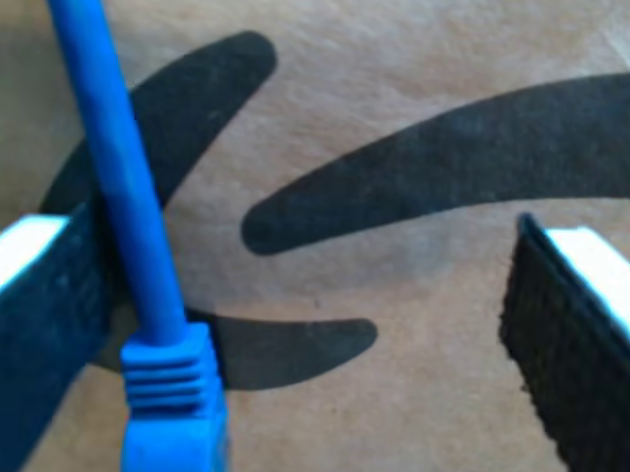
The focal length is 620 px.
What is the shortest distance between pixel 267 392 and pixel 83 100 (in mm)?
57

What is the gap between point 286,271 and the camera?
103 mm

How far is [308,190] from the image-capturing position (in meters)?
0.099

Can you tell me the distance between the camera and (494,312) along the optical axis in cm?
11.0

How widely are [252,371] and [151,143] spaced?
4.2cm

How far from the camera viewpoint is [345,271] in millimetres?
104

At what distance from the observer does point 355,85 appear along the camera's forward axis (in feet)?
0.311

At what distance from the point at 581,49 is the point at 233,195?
5.9 centimetres

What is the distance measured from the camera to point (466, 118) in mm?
98

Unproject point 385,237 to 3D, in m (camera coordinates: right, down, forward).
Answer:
(0.012, 0.000, 0.103)

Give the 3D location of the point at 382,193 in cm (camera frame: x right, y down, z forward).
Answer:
(1.1, -0.7, 10.1)

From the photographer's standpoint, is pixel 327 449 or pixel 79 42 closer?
pixel 79 42

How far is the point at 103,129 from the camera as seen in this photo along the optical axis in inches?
3.27

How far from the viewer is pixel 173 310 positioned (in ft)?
0.302

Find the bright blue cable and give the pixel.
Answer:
(125, 185)
